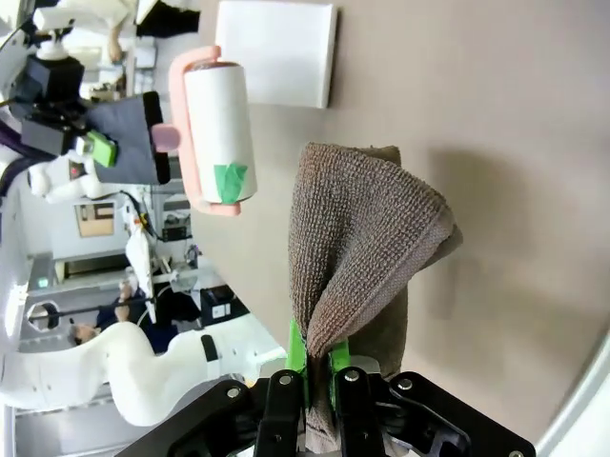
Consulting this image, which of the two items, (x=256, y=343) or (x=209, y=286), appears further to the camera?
(x=209, y=286)

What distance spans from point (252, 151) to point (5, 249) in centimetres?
508.1

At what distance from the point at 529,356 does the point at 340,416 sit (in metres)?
0.176

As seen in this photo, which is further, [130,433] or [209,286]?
[130,433]

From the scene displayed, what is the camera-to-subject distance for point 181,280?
2153 mm

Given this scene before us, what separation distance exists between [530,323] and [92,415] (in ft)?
11.931

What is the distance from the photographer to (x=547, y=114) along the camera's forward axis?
16.2 cm

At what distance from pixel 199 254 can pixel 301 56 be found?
6.874 ft

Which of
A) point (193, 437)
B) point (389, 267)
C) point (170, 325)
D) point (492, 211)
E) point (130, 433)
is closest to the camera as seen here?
point (193, 437)

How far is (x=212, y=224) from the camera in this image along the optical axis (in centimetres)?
64.9

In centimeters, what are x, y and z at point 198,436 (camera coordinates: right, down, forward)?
(-3.1, 5.8, 8.5)

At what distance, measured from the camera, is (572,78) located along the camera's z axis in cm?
14.2

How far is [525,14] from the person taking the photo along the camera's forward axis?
0.506ft

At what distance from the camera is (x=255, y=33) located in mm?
301

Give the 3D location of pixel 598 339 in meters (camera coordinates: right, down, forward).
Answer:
(0.172, 0.061, 0.146)

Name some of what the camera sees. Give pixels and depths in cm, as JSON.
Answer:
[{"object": "cloth", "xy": [355, 238], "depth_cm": 11.5}]

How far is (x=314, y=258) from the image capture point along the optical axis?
12.2 cm

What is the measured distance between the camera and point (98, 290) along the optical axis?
4.524 metres
